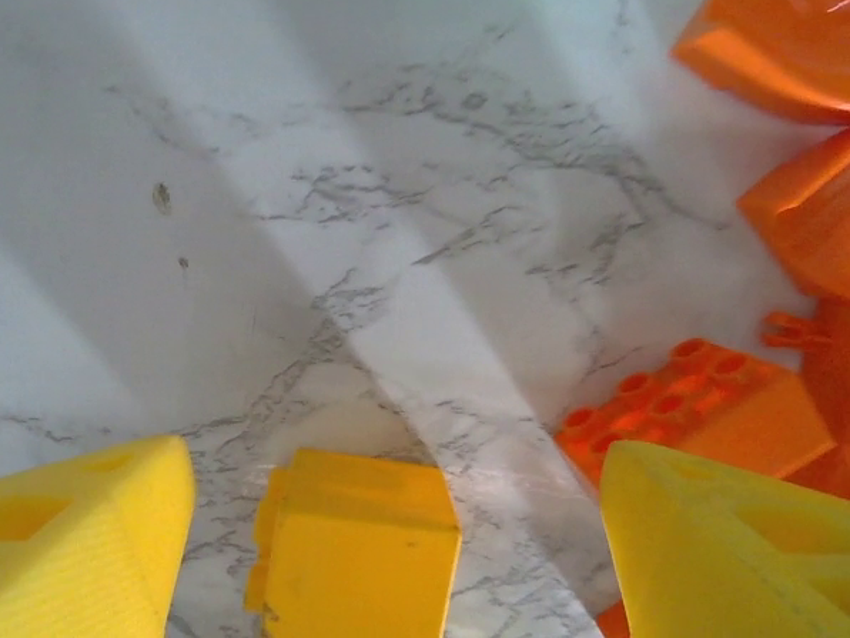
Turn the image a quarter turn anticlockwise: which of the small yellow brick at (354, 545) or the orange studded brick at (693, 410) is then nearer the right-hand edge?

the small yellow brick

Would cropping away the right half of this picture keep the orange studded brick at (693, 410) in view?

no

Starting at the orange studded brick at (693, 410) in the picture, which horizontal direction leads away from the small yellow brick at (354, 545), left or right?

right

